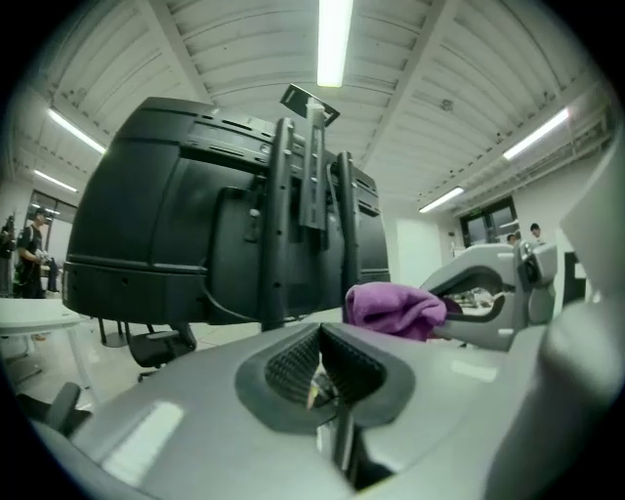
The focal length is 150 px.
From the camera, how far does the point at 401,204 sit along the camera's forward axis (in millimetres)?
3384

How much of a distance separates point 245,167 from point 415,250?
3944mm

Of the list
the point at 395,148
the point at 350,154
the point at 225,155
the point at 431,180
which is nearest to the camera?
the point at 225,155

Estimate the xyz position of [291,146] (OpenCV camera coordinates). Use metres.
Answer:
(-0.053, -0.226, 0.289)

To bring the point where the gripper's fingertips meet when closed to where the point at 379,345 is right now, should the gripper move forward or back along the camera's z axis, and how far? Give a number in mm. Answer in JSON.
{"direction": "back", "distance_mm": 46}

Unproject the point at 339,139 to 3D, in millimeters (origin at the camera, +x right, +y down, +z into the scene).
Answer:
(321, -1468, 1704)

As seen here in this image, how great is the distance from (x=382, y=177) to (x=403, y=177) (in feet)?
1.41

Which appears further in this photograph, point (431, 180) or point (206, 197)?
point (431, 180)

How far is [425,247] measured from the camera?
3.24m

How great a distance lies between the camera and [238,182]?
0.33 metres

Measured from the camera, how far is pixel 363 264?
56.7cm

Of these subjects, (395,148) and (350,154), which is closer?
(350,154)

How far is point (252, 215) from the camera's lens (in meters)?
0.32

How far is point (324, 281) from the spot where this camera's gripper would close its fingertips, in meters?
0.29

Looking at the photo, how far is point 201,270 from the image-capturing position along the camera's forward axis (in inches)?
10.14

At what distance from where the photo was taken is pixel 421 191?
280.7cm

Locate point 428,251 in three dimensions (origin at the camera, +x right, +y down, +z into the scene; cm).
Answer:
(287.3, 8.0, 323.4)

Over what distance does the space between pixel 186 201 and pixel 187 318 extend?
24.7cm

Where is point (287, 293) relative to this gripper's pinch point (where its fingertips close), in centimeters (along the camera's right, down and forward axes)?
(-7.3, 5.3, 22.5)

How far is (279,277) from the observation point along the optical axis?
24.9 cm

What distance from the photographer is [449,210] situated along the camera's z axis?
3317 millimetres

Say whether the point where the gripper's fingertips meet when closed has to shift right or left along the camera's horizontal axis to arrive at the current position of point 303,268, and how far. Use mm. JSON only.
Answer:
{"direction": "left", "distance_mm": 39}

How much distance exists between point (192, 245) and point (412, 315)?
37.8 cm

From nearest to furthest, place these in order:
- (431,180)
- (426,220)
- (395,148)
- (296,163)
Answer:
1. (296,163)
2. (395,148)
3. (431,180)
4. (426,220)

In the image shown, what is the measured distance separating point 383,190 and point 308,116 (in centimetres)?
302.3

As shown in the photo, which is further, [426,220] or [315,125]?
[426,220]

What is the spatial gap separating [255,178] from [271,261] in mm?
244
